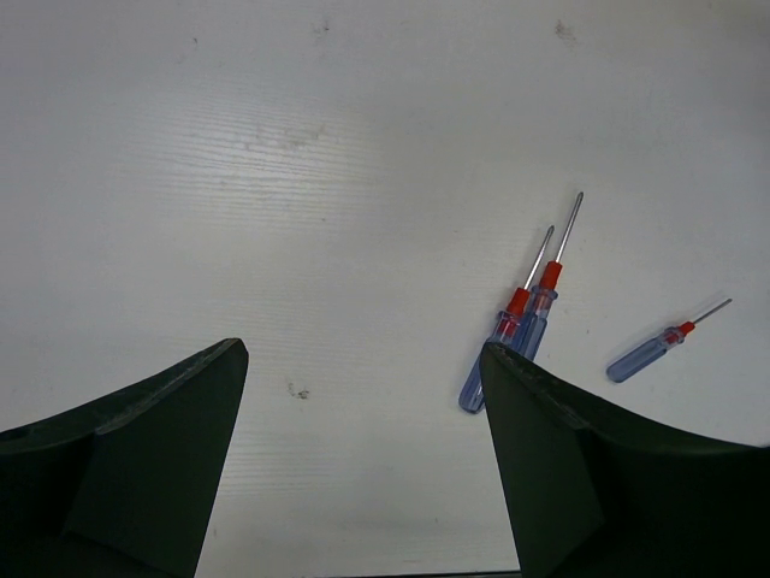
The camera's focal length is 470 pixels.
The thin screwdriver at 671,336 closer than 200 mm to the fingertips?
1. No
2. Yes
1.

